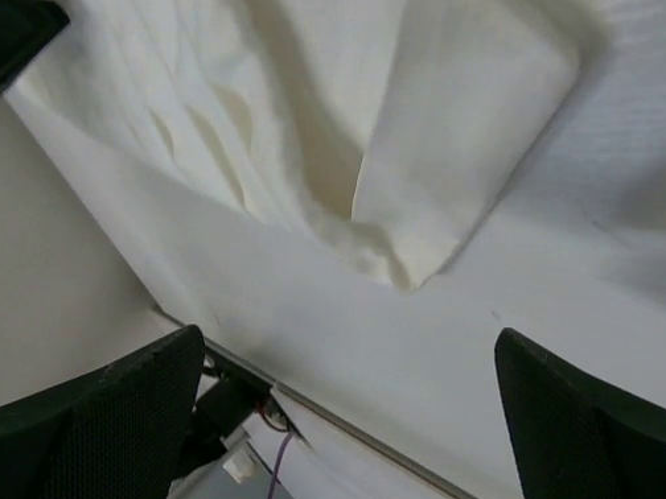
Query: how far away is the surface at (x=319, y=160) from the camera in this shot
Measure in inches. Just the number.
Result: 8.1
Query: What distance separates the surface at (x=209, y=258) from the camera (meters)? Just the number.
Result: 0.455
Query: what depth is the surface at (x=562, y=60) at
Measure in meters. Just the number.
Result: 0.125
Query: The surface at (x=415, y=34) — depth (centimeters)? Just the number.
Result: 14.9
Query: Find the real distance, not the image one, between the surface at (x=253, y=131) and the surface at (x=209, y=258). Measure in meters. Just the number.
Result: 0.260
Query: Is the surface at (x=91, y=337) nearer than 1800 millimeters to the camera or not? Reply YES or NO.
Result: YES
